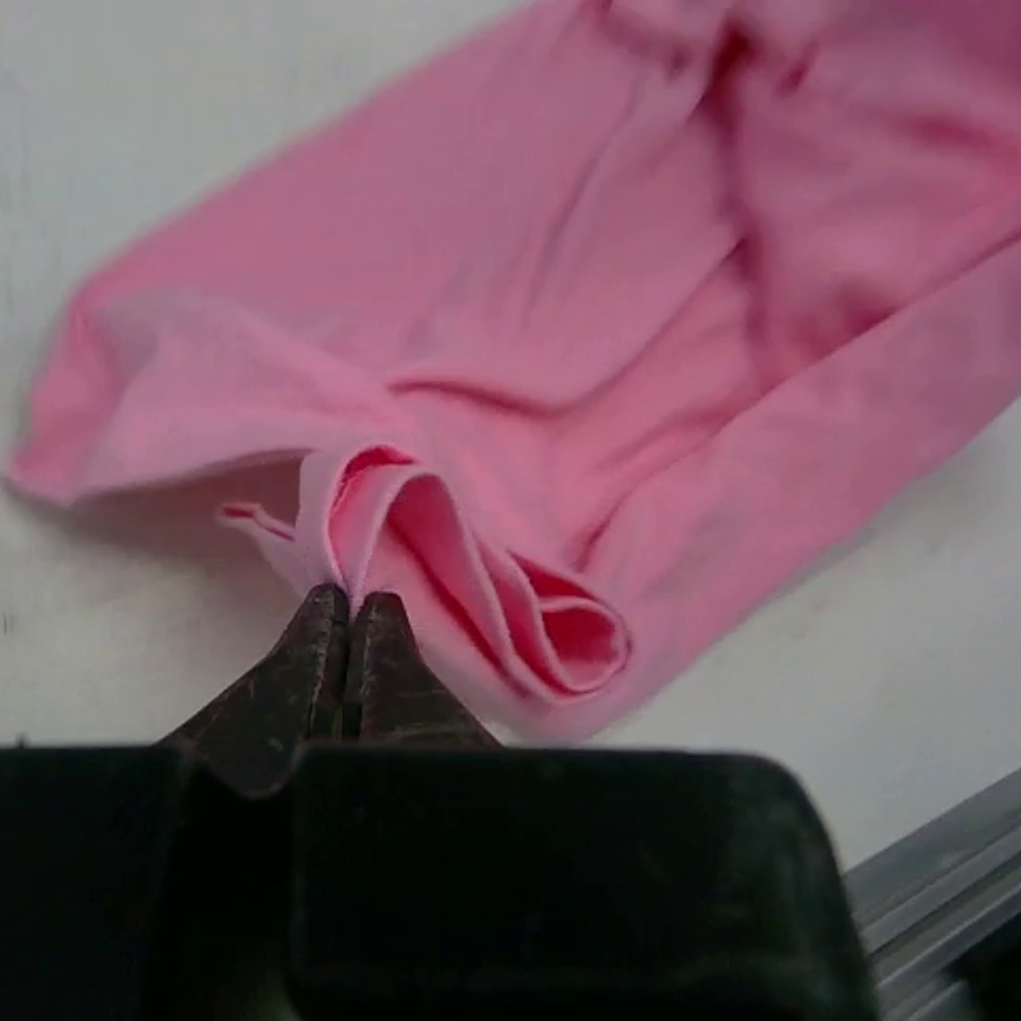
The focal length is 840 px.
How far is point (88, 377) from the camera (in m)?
0.259
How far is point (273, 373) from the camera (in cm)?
24.1
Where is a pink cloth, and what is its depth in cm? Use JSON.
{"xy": [615, 309], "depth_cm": 31.5}
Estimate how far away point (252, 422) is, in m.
0.231
